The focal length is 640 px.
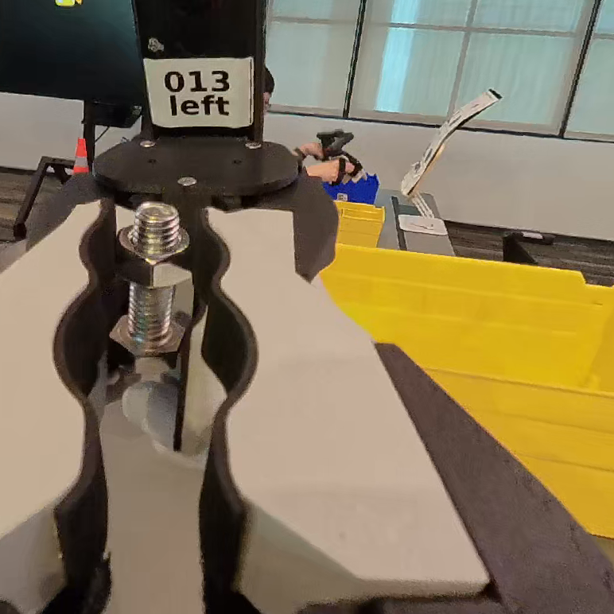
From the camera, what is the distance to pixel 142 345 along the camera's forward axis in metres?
0.142

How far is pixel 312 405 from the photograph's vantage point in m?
0.087

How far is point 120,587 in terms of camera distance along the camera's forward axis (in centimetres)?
32.6

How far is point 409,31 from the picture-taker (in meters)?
5.028

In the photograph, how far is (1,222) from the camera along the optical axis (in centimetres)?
411.2

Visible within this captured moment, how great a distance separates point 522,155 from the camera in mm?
5245

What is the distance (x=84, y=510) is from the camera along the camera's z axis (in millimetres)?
69

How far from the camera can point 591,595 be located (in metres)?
0.072
